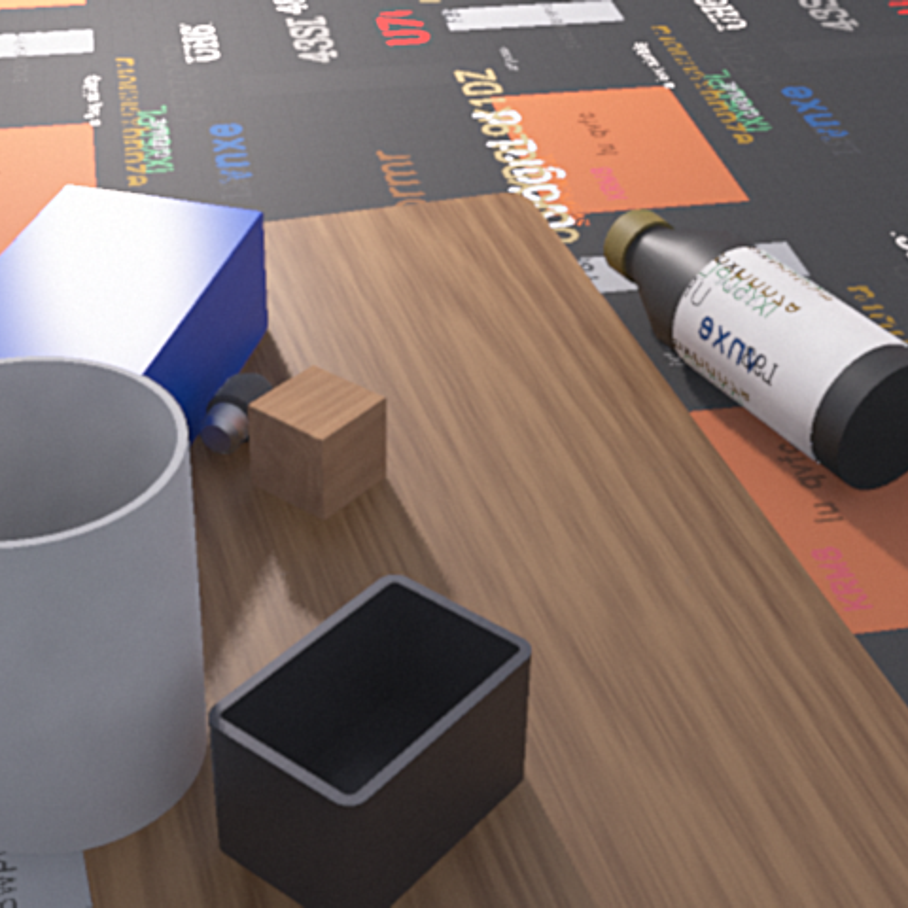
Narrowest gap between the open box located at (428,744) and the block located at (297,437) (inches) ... 3.8 in
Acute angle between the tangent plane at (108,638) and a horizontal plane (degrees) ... 89 degrees
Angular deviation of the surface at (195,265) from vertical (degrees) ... 90 degrees
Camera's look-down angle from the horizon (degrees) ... 35 degrees
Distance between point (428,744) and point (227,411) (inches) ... 8.8 in
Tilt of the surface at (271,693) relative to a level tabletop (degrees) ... 90 degrees
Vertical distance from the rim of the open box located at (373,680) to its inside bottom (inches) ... 1.9 in
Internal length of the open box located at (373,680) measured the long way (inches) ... 3.0 in
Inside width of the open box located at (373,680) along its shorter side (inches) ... 1.9 in
